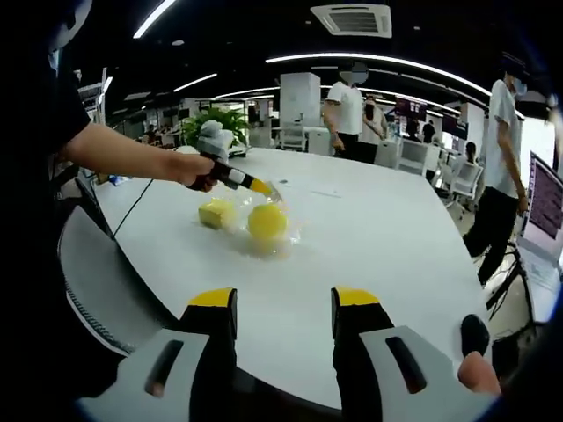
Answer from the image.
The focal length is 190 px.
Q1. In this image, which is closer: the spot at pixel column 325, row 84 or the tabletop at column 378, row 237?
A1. The tabletop at column 378, row 237 is in front.

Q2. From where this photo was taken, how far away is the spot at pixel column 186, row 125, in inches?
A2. About 33.1 in from the camera.

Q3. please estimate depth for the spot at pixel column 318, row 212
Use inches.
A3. The depth is 20.8 in.

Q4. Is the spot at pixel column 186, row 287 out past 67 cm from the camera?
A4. no

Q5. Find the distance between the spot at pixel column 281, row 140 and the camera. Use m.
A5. 3.705 m.

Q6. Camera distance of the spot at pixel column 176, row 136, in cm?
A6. Depth: 479.8 cm.

